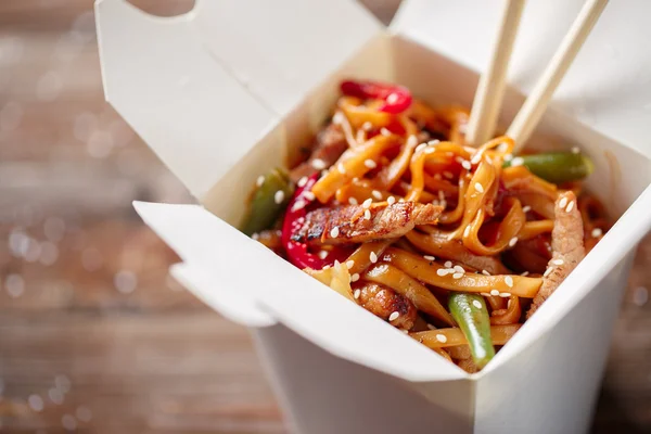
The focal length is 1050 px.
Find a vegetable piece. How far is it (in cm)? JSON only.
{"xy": [295, 226], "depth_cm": 31.5}
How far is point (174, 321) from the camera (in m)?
0.405
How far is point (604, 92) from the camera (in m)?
0.308
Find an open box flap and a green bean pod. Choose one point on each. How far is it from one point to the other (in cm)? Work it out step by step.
Open box flap: pixel (283, 293), depth ≈ 25.6 cm
Green bean pod: pixel (557, 166), depth ≈ 32.1 cm
Difference across the image ≈ 8.8 cm
Depth difference = 32.1 − 25.6 = 6.5 cm
Distance = √(difference across the image² + depth difference²) = √(8.8² + 6.5²) = 10.9 cm
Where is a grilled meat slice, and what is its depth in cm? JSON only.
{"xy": [364, 225], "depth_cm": 29.2}
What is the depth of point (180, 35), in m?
0.318
